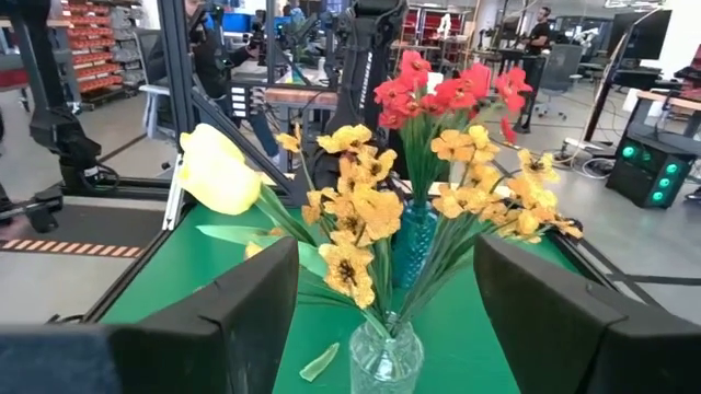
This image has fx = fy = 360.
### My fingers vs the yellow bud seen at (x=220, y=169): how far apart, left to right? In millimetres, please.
Approximately 86 millimetres to the left.

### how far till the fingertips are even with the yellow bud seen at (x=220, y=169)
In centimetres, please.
Close to 10.5 centimetres.

